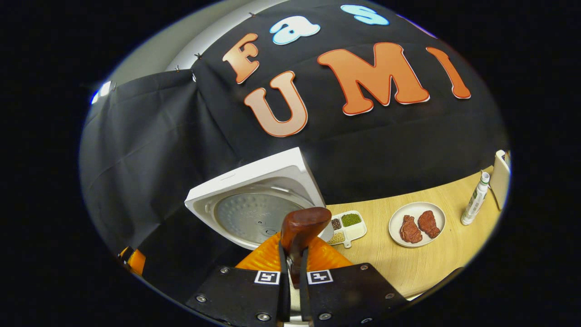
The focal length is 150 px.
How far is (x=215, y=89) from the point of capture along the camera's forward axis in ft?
2.25

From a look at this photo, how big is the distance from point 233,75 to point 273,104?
1.086 ft

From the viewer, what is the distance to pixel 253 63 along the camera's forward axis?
1.700 ft

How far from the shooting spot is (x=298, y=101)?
1.807ft

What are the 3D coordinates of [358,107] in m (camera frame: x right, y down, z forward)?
(0.248, -0.250, 0.464)

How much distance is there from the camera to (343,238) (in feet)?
1.46

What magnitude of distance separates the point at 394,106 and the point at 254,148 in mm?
745

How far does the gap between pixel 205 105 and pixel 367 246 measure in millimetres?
1212

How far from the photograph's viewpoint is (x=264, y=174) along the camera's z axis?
16.8 centimetres

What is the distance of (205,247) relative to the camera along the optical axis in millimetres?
605

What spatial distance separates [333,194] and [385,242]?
0.42 m

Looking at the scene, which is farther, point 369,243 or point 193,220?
point 193,220

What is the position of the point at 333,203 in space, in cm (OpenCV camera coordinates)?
(23.3, 23.3, 77.4)

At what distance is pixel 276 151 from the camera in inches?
29.51

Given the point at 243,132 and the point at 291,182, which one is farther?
the point at 243,132

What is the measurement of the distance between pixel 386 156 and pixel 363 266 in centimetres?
59.3

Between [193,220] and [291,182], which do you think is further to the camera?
[193,220]

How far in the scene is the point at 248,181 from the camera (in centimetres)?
17.5

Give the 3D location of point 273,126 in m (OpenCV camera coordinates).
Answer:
(-0.088, -0.217, 0.671)

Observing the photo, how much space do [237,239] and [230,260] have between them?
0.66 metres

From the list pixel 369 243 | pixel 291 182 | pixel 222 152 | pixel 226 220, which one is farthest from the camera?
pixel 222 152

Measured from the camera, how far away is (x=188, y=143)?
0.75 m

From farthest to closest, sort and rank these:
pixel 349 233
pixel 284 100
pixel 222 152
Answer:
pixel 222 152 > pixel 284 100 > pixel 349 233
